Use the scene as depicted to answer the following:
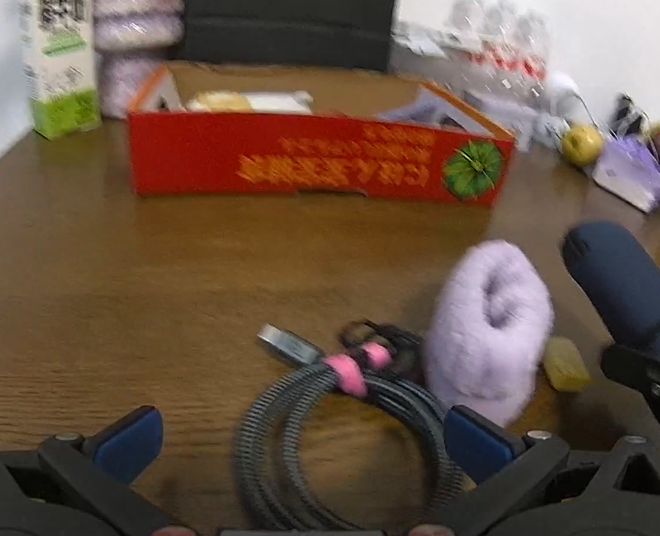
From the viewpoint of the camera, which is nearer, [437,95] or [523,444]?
[523,444]

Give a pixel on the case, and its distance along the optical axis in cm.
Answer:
[625,286], 17.3 cm

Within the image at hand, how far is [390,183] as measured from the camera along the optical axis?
0.36m

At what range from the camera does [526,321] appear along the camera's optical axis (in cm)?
17.2

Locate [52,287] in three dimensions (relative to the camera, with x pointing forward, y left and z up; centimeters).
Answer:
(22.7, 16.6, -0.9)

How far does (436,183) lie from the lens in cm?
36.7

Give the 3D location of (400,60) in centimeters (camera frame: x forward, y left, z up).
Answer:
(52.9, -9.5, 27.3)

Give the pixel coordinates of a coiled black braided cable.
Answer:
(342, 439)

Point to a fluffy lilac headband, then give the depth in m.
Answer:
(489,321), 0.178 m

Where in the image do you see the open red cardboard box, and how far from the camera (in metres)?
[318, 162], 0.335 metres

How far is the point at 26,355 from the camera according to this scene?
0.599ft

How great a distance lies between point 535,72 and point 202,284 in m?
0.64

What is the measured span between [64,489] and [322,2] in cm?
53.3

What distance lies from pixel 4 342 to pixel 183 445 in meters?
0.12

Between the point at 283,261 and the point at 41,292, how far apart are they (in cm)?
15.3

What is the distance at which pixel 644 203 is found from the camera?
1.641 feet

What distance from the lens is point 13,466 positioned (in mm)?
70

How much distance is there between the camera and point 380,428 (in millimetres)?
183

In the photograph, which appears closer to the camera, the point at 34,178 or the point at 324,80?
the point at 34,178

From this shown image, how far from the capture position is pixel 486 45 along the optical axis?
0.49 m

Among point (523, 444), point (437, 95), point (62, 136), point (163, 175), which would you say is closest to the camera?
point (523, 444)
